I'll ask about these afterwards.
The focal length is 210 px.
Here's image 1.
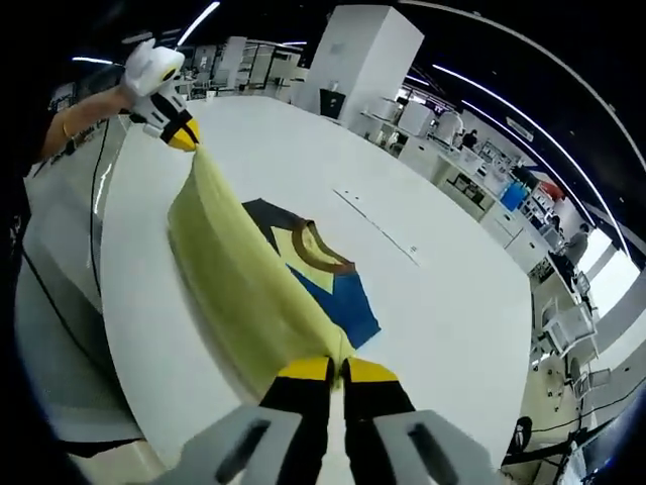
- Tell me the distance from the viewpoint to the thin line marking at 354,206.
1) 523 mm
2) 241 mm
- 1
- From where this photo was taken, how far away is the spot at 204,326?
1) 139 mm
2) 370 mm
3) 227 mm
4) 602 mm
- 3
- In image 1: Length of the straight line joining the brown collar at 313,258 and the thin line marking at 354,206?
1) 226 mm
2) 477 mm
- 1
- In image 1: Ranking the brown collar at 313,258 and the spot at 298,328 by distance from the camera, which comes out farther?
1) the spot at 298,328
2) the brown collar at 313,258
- 2
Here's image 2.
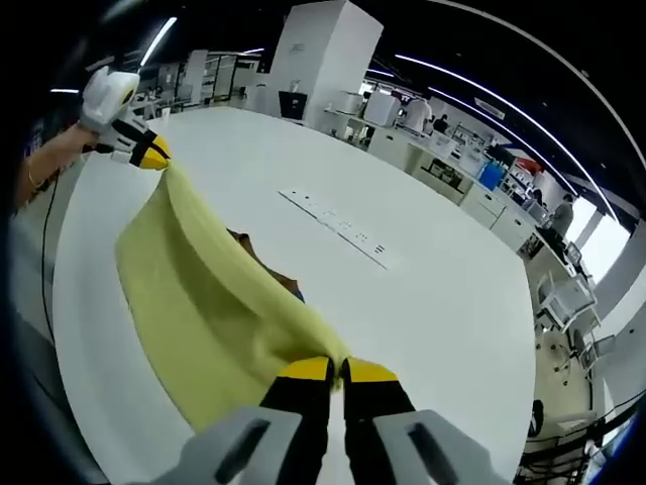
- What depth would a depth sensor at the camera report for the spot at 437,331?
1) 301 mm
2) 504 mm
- 1
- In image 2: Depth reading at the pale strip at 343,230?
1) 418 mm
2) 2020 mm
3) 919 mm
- 1
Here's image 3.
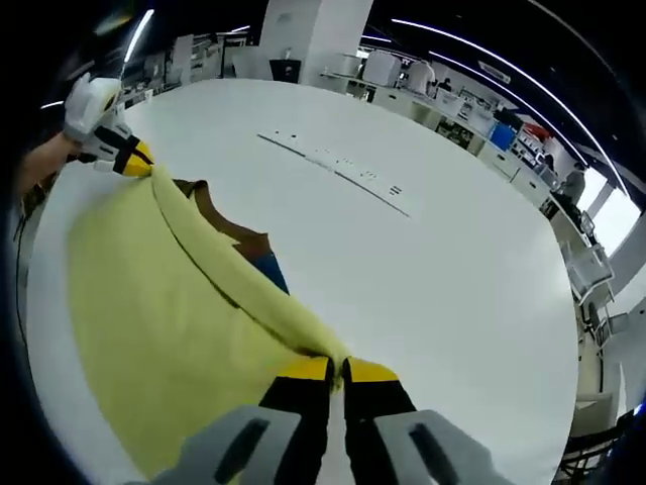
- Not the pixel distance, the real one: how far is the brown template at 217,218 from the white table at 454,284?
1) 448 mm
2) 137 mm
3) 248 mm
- 3
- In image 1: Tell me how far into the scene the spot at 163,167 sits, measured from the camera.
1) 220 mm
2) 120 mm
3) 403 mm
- 3
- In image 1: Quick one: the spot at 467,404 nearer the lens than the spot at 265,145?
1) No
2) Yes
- 2
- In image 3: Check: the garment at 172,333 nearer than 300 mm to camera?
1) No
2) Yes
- 2
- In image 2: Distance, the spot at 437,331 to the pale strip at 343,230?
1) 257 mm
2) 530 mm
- 1
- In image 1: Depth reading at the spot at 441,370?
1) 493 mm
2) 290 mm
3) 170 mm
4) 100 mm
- 2
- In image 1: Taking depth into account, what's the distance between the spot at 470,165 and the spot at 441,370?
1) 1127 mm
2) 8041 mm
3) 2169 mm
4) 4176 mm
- 3
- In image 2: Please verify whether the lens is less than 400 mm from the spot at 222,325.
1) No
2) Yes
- 2
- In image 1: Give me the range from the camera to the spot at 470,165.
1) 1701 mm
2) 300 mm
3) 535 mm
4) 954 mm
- 1
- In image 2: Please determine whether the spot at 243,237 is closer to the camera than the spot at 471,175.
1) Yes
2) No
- 1
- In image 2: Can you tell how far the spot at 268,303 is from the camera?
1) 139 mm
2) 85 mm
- 1
